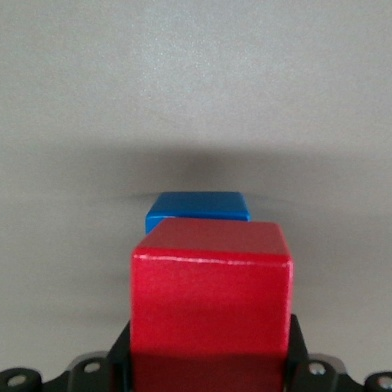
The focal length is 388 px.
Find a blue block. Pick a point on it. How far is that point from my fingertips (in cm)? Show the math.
Where the fingertips would meet: at (217, 334), depth ~ 16.4 cm
Blue block: at (198, 210), depth ~ 18.8 cm
Ahead = object depth - fingertip depth = 18.8 - 16.4 = 2.4 cm
Right of the fingertips ~ -1.1 cm
Down from the fingertips ~ -5.2 cm
Straight-line distance = sqrt(ahead**2 + right**2 + down**2) = sqrt(2.4**2 + (-1.1)**2 + (-5.2)**2) = 5.8 cm
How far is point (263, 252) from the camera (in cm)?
12.4
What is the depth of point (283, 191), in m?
0.231
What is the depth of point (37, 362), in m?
0.241
